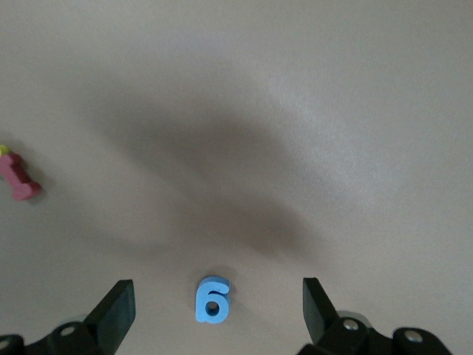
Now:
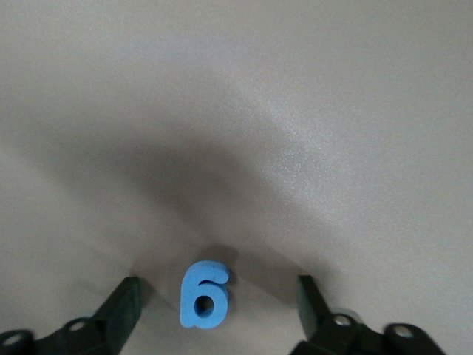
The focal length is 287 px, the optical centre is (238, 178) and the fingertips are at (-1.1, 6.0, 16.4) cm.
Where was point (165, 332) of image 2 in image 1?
[185, 324]
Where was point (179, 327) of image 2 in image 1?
[194, 321]
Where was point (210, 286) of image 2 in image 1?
[216, 295]
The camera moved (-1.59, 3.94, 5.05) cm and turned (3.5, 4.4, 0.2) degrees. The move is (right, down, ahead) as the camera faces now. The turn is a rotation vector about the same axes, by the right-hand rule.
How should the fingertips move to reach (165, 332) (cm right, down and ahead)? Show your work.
In image 1: (185, 324)
Lens distortion: small
Without the rotation = (185, 324) rotated by (-3.5, -4.4, -0.2) degrees = (160, 350)
Shift in y = 350 − 332 = 18 px
Pixels from centre = 350 − 178 = 172 px
Depth = (focal length × move down − pixels from centre × move ahead) ÷ shift = (287 × 3.94 − 172 × 5.05) ÷ 18 = (1130.78 − 868.6) ÷ 18 = 262.18 ÷ 18 = 14.6 cm
Right of the camera = (x − centre x) × depth ÷ focal length = (165 − 238) × 14.6 ÷ 287 = -3.7 cm
Down from the camera = (y − centre y) × depth ÷ focal length = (332 − 178) × 14.6 ÷ 287 = 7.8 cm
From the fingertips = (right, down, depth) − fingertips = (-3.7, 7.8, 14.6) − (-1.1, 6.0, 16.4) = (-2.6, 1.8, -1.8) cm
Between the fingers? maybe
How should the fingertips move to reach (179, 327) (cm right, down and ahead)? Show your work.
In image 1: (194, 321)
Lens distortion: small
Without the rotation = (194, 321) rotated by (-3.5, -4.4, -0.2) degrees = (170, 346)
Shift in y = 346 − 327 = 19 px
Pixels from centre = 346 − 178 = 168 px
Depth = (focal length × move down − pixels from centre × move ahead) ÷ shift = (287 × 3.94 − 168 × 5.05) ÷ 19 = (1130.78 − 848.4) ÷ 19 = 282.38 ÷ 19 = 14.9 cm
Right of the camera = (x − centre x) × depth ÷ focal length = (179 − 238) × 14.9 ÷ 287 = -3.1 cm
Down from the camera = (y − centre y) × depth ÷ focal length = (327 − 178) × 14.9 ÷ 287 = 7.7 cm
From the fingertips = (right, down, depth) − fingertips = (-3.1, 7.7, 14.9) − (-1.1, 6.0, 16.4) = (-2.0, 1.7, -1.5) cm
Between the fingers? maybe
